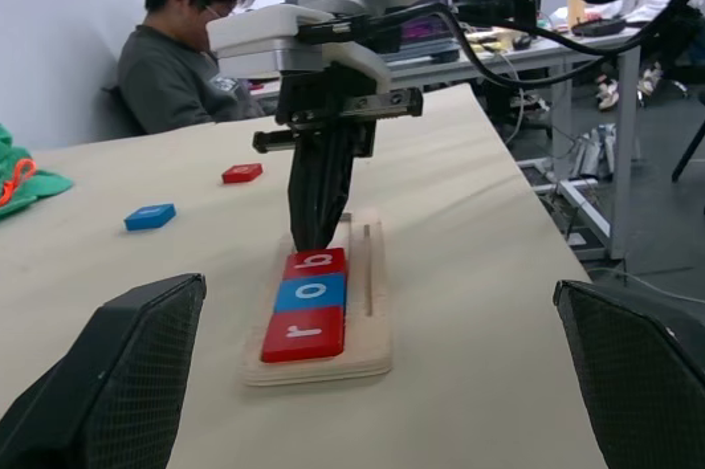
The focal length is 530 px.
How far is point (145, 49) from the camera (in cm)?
91.7
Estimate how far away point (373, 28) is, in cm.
23.2
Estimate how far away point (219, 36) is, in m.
0.23
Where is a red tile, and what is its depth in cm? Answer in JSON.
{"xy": [300, 335], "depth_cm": 20.0}
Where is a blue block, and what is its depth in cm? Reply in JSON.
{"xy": [155, 216], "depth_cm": 38.2}
